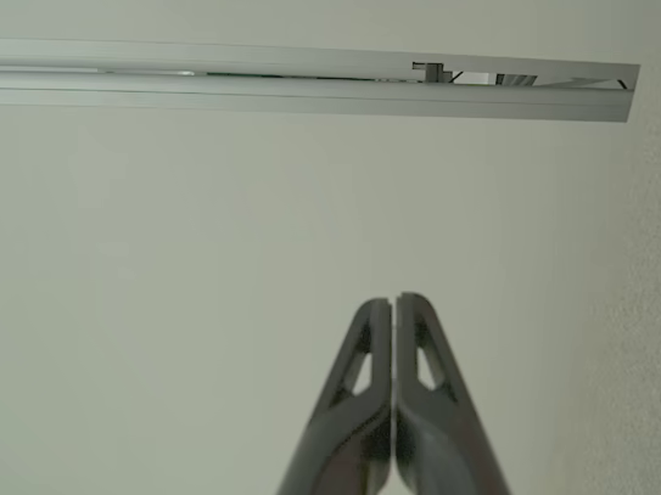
the spot at (314, 230) distance from lens (centimetres) = 75
the spot at (472, 21) range from camera (centimetres) = 63
depth at the spot at (589, 208) (centimetres) = 69
camera-to-spot at (141, 327) distance (centimetres) = 82
the spot at (600, 436) or the spot at (323, 236) farther away = spot at (323, 236)
